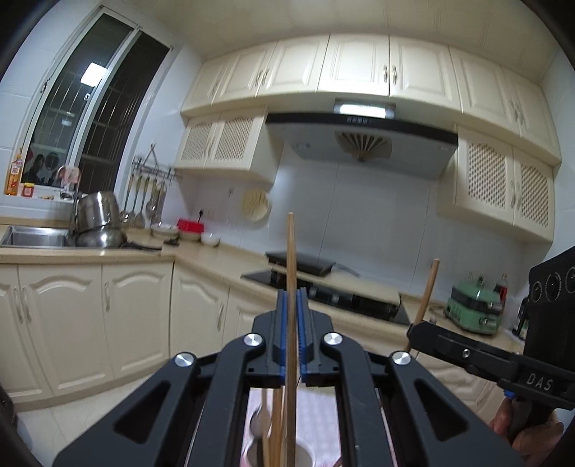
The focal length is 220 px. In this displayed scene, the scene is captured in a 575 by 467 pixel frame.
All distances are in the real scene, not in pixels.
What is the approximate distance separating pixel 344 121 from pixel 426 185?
68.4 cm

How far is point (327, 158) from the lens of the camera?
1326 mm

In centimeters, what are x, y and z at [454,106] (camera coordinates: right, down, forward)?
(77.8, -63.1, 67.6)

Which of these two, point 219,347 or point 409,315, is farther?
point 219,347

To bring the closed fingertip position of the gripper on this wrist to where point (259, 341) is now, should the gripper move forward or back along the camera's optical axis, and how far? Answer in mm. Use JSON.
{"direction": "back", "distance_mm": 53}

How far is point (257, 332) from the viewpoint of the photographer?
8.8cm

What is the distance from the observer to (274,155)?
55.55 inches

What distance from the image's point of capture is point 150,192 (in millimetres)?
1372

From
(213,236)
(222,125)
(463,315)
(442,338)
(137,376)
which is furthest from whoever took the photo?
(213,236)

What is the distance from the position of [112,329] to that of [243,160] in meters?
1.175

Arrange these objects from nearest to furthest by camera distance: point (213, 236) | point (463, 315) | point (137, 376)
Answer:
point (463, 315)
point (137, 376)
point (213, 236)

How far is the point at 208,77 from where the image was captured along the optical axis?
1.280 metres

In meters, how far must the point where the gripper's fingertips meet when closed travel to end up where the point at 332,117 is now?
0.932

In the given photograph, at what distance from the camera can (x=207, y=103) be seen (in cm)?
124.5

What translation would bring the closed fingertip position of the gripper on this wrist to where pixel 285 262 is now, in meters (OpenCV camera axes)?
(-0.017, 0.063, 0.848)

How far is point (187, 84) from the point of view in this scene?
1.320 m

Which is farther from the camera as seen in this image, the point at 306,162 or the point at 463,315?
the point at 306,162

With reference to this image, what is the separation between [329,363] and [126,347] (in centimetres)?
125.7

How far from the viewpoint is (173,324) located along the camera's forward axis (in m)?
1.091

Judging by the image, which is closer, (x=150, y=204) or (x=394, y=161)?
(x=394, y=161)

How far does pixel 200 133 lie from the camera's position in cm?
141.3

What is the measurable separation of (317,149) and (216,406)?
133.5 cm

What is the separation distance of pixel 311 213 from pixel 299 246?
0.220 meters

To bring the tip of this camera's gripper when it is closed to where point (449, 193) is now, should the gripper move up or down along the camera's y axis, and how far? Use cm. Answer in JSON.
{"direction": "up", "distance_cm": 26.3}

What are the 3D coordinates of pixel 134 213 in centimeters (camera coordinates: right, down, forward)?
(-109.8, -19.4, 128.0)

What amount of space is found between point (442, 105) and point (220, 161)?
1.313 metres

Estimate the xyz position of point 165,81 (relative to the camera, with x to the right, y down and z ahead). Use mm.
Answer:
(-937, -1195, 1141)
